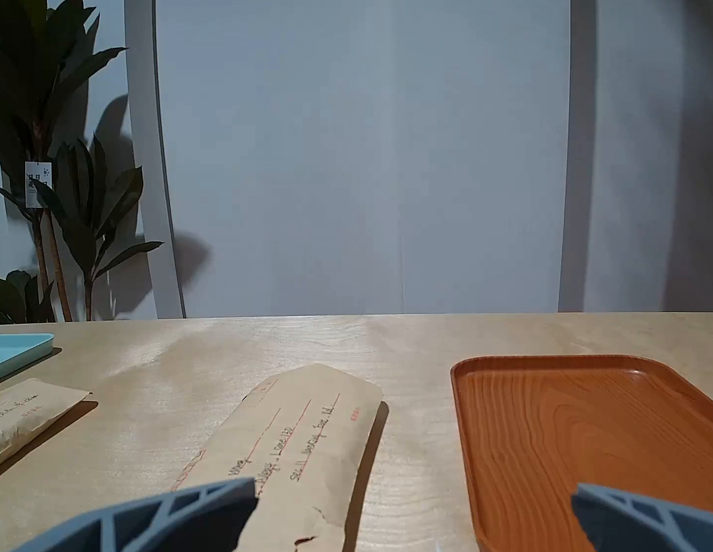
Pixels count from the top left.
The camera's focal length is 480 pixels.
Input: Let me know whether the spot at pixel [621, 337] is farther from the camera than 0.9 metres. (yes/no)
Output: No.
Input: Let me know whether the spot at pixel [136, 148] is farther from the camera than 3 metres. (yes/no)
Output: No.
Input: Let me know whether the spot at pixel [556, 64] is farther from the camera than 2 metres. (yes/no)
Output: No.
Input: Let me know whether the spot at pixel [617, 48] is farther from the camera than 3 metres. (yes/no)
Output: No.
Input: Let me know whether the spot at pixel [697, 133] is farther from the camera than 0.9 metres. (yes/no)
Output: Yes.
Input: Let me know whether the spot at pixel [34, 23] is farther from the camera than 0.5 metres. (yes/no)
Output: Yes.
